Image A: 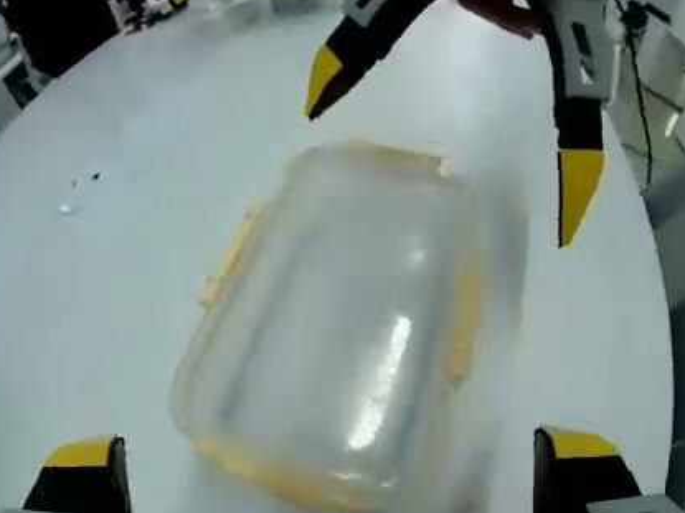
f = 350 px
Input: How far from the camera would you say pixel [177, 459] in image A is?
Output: About 16.8 centimeters.
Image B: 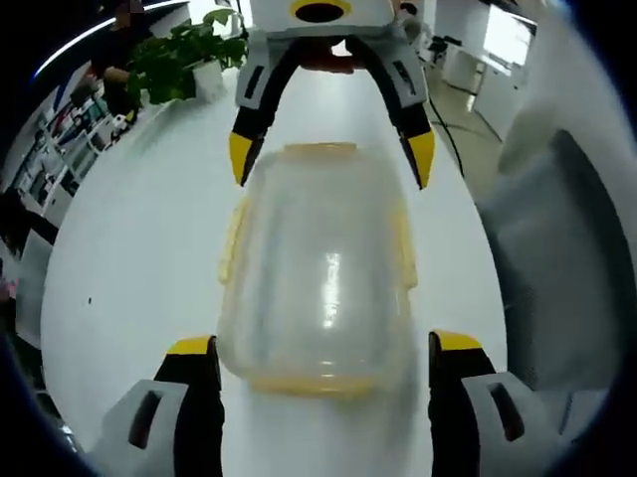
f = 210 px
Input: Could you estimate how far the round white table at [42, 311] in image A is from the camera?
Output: About 22.7 centimeters.
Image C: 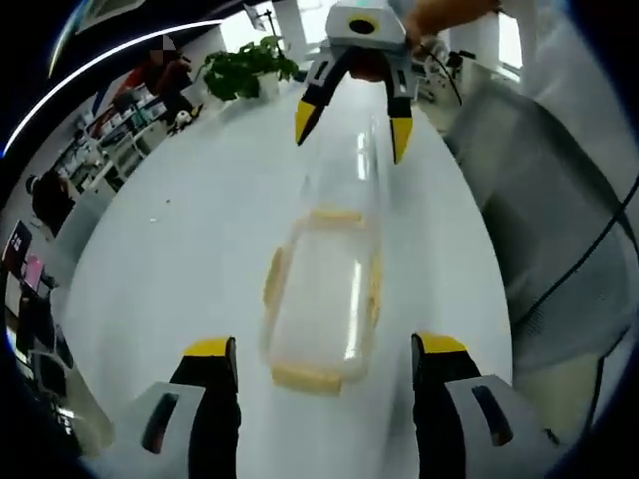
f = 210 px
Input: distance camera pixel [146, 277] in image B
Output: About 19.2 centimeters.
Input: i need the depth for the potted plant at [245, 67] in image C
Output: About 49.9 centimeters.
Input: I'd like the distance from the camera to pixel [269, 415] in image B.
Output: About 13.0 centimeters.
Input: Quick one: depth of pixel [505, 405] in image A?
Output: About 18.2 centimeters.
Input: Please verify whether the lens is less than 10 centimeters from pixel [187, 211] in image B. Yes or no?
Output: No.
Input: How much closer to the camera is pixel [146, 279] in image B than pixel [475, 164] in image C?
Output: 10.3 centimeters.
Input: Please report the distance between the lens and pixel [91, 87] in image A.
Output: About 49.0 centimeters.
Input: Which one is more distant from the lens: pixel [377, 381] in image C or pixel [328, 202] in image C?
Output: Pixel [328, 202] in image C.
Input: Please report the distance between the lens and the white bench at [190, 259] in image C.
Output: About 27.2 centimeters.
